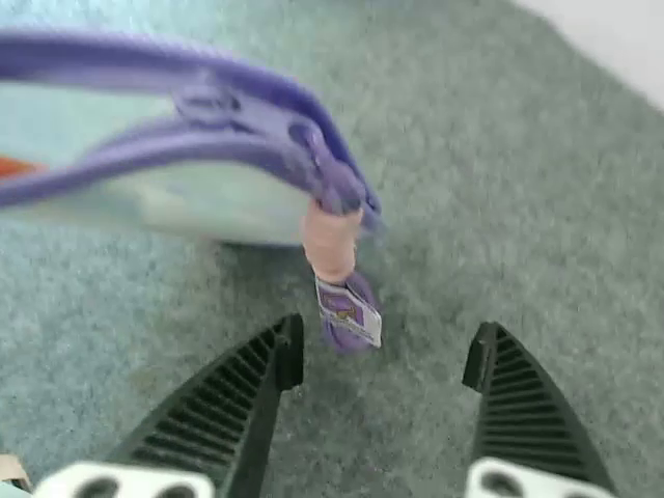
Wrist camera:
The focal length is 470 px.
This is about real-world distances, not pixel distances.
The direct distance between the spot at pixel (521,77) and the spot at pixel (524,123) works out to 4.9 centimeters.
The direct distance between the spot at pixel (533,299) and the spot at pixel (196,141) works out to 26.0 centimeters.
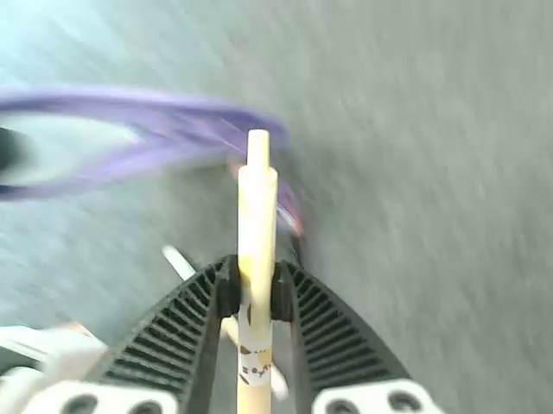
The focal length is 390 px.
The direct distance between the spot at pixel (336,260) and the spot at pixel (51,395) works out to 26.8 centimeters.
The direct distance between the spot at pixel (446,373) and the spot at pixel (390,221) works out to 12.4 centimeters.
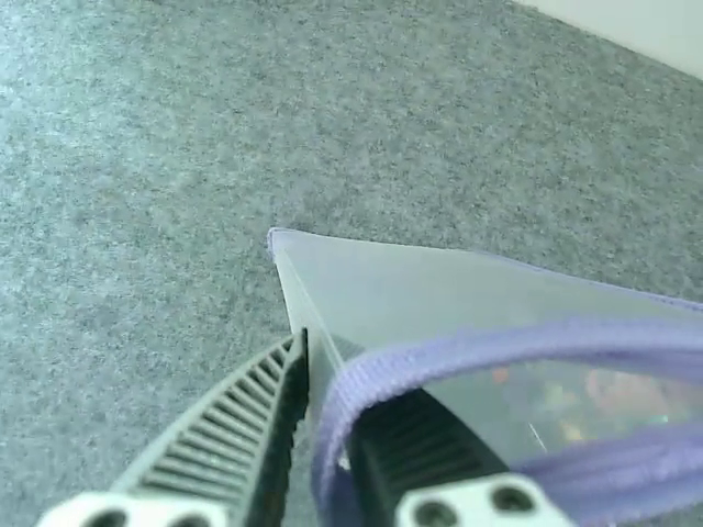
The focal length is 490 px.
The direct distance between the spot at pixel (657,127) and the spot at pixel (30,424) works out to 46.7 centimeters.
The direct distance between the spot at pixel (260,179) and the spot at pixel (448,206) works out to 12.5 centimeters.
